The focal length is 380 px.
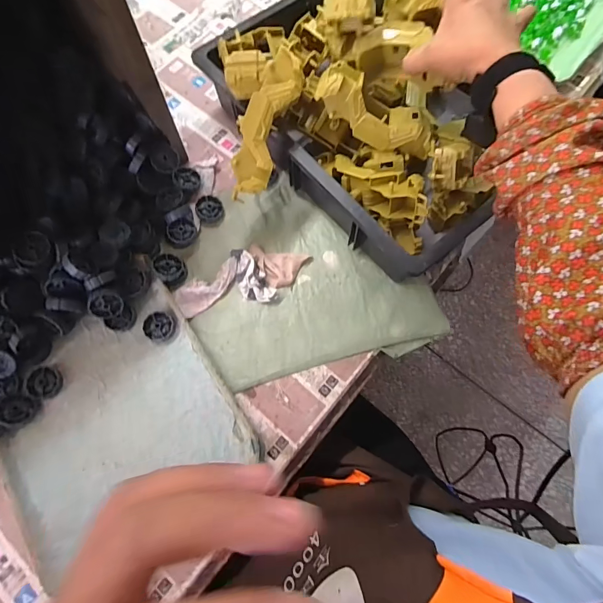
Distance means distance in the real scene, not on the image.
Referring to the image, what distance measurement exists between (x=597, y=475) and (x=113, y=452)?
0.47 metres

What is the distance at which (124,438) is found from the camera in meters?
0.46

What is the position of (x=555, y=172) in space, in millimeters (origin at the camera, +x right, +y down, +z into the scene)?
(201, -102, 299)

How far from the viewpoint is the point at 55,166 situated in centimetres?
52.3

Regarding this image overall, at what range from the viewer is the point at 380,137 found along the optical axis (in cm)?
47.5

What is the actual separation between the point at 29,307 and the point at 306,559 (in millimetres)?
427

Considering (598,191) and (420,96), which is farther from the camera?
(420,96)

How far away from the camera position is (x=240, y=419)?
450mm

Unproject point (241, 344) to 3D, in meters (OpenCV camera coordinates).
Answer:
(-0.078, 0.057, 0.495)

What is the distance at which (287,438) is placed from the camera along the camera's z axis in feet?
1.50

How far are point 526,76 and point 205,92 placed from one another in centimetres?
48.5

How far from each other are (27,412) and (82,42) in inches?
18.90

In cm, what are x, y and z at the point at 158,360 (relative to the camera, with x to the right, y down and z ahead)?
(-18.3, 7.5, 48.4)

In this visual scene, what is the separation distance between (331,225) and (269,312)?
15.3cm

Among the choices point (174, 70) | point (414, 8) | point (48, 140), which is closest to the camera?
point (414, 8)

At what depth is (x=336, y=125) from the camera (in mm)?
500

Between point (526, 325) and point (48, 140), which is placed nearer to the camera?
point (526, 325)

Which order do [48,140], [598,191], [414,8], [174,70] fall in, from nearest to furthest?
[598,191] → [414,8] → [48,140] → [174,70]

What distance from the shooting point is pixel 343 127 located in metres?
0.50

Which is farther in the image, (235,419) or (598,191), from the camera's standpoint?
(235,419)

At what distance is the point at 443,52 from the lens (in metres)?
0.39

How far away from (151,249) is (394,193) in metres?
0.33

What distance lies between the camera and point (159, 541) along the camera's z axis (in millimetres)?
117
